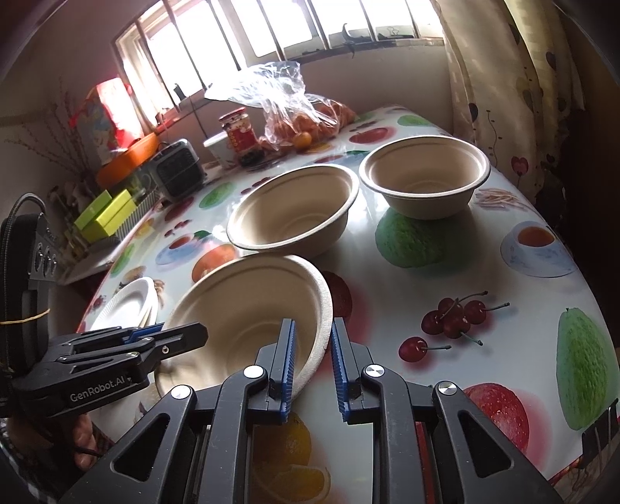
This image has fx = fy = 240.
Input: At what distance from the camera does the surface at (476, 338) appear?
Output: roughly 12.1 cm
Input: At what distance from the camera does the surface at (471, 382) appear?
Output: roughly 10.6 cm
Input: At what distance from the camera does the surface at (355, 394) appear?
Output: roughly 7.1 cm
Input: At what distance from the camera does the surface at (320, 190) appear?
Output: roughly 24.9 cm
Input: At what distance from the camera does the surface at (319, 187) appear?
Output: roughly 24.8 cm
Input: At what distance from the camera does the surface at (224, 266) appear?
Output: roughly 18.4 cm
